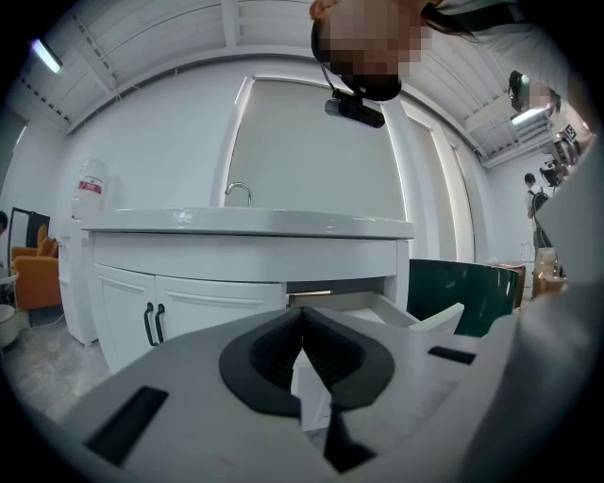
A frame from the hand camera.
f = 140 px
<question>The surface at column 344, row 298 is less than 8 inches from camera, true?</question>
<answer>no</answer>
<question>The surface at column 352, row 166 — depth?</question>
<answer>41.8 inches</answer>
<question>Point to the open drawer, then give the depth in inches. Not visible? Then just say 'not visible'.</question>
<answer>column 377, row 308, 14.0 inches</answer>
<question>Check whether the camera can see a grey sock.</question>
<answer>no</answer>
